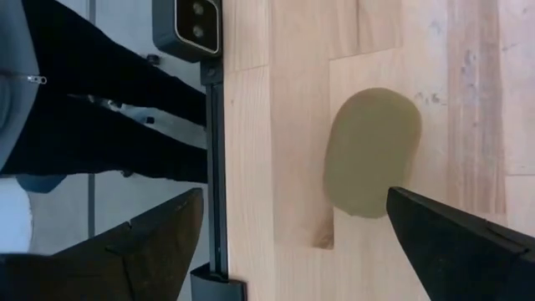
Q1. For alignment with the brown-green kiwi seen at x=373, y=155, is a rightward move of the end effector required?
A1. Yes

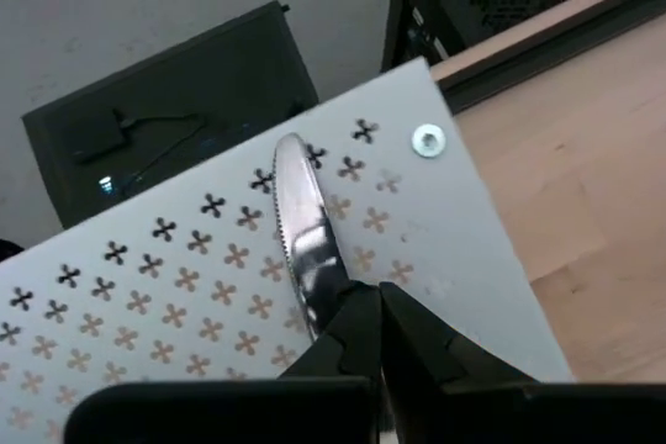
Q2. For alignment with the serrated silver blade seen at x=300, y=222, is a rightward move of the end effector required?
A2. No

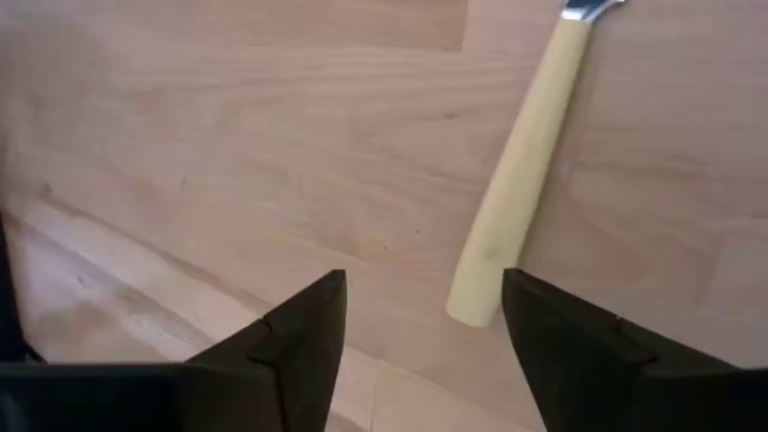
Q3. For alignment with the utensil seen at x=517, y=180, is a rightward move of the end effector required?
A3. Yes

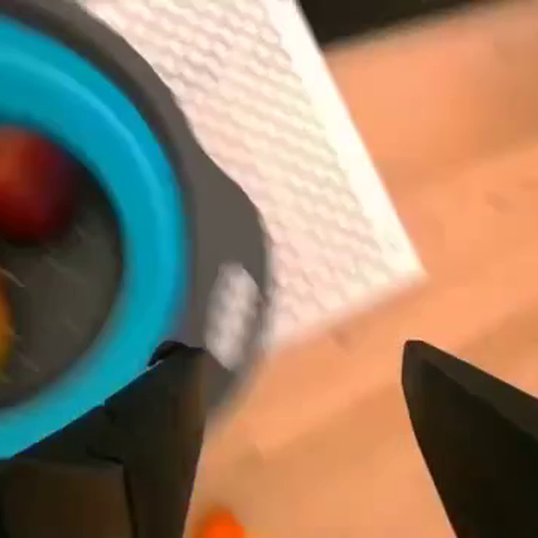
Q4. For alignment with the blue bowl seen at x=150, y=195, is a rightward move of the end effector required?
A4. No

